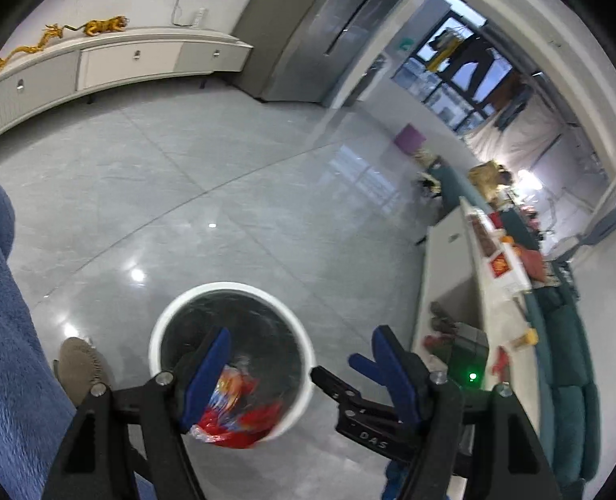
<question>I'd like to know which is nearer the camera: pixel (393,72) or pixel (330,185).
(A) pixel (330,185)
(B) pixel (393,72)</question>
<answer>(A) pixel (330,185)</answer>
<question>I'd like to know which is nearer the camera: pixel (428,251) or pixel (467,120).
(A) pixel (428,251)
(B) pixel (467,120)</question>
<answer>(A) pixel (428,251)</answer>
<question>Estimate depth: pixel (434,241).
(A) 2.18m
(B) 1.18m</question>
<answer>(B) 1.18m</answer>
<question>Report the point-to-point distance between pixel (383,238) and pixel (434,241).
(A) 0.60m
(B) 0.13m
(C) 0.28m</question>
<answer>(C) 0.28m</answer>
